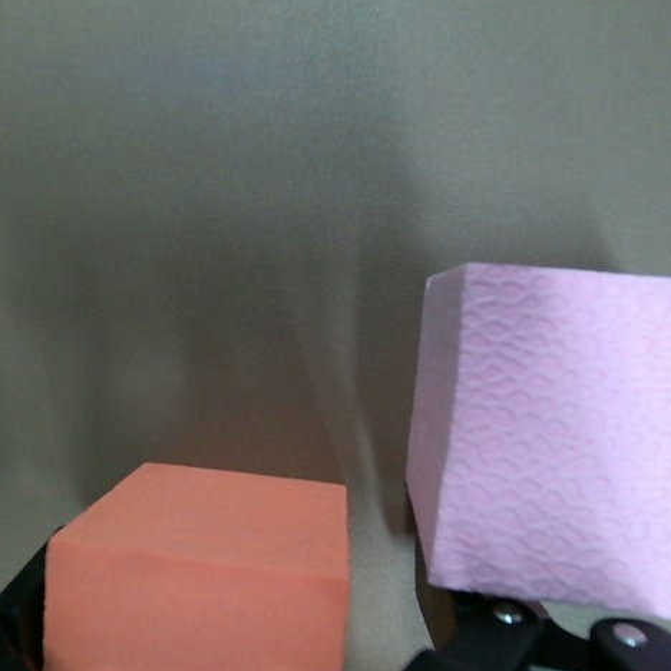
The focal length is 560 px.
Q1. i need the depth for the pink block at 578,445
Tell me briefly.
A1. Maybe 9.5 cm.

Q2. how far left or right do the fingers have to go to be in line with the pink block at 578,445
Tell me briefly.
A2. 6.0 cm right.

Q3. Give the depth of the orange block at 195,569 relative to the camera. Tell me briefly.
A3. The camera is 10.2 cm from the orange block at 195,569.

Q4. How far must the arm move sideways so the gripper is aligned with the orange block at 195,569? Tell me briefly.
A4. Probably 0.7 cm left.

